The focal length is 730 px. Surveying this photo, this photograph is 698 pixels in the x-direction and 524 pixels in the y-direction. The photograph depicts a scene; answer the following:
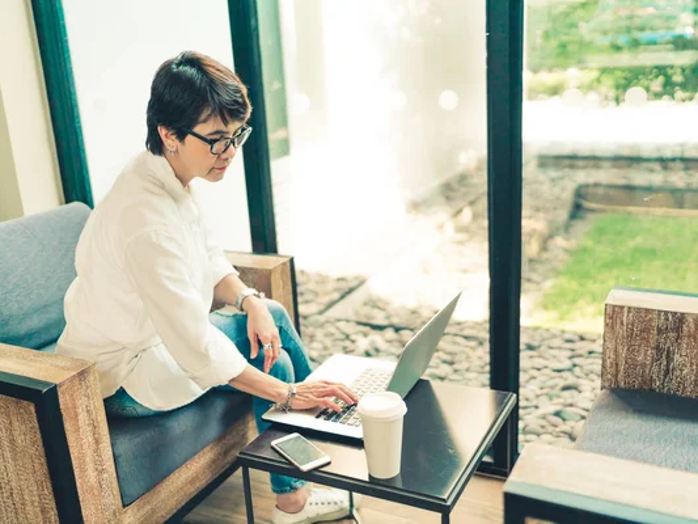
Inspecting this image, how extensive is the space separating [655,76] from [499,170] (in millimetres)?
438

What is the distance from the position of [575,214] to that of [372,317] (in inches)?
32.0

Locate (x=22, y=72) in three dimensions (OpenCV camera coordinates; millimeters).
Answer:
(-1102, -640, 2488)

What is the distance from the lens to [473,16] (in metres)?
1.92

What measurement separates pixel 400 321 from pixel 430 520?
674 mm

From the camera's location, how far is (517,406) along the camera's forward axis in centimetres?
218

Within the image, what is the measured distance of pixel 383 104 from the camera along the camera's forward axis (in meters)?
2.15

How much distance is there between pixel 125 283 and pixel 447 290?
1.00m

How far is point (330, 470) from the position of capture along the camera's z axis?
141 cm

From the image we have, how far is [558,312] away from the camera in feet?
6.79

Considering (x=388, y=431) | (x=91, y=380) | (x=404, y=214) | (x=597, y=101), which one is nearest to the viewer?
(x=388, y=431)

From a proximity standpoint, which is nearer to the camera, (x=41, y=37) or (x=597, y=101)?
(x=597, y=101)

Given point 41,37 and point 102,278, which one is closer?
point 102,278

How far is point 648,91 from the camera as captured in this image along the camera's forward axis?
1.75m

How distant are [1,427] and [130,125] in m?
1.38

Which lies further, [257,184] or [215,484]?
[257,184]

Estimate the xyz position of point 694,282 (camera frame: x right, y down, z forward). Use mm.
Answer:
(878, 52, 1837)

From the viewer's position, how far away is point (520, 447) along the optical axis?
2244 mm

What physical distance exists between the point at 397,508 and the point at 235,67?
143 cm

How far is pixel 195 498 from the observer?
192 centimetres

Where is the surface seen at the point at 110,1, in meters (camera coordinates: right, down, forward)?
(-0.82, -0.90, 2.53)

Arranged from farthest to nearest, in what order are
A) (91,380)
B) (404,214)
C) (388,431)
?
(404,214) → (91,380) → (388,431)

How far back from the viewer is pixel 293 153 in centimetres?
239
